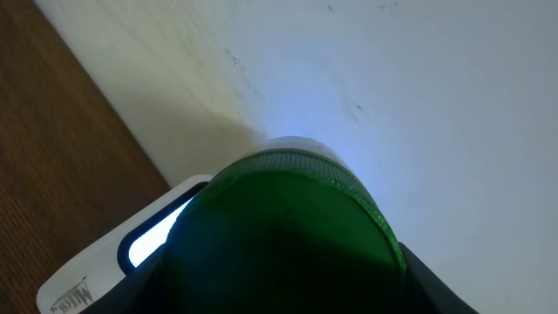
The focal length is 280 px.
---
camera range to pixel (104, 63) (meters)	0.306
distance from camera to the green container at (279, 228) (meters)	0.068
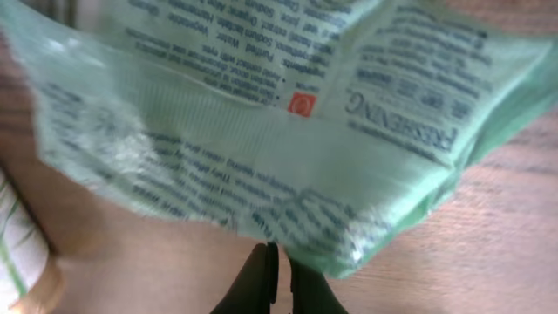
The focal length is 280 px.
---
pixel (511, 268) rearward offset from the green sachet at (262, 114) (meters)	0.034
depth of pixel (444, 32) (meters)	0.070
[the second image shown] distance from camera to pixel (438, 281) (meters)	0.137
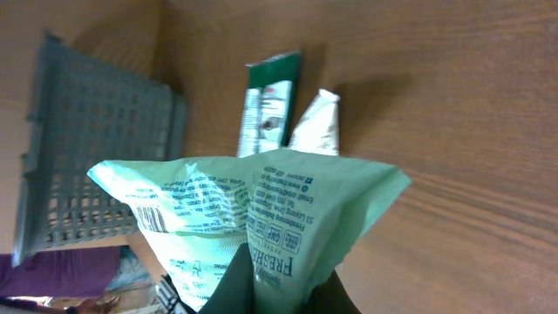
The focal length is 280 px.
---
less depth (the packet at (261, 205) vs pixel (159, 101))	packet at (261, 205)
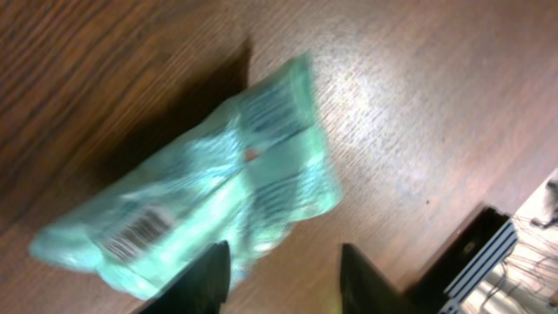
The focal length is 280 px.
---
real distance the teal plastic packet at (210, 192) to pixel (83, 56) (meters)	0.073
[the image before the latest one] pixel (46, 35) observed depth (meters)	0.471
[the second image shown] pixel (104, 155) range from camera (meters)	0.103
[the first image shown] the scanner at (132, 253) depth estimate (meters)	0.173
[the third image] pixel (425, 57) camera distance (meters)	0.293
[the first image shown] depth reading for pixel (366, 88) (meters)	0.200
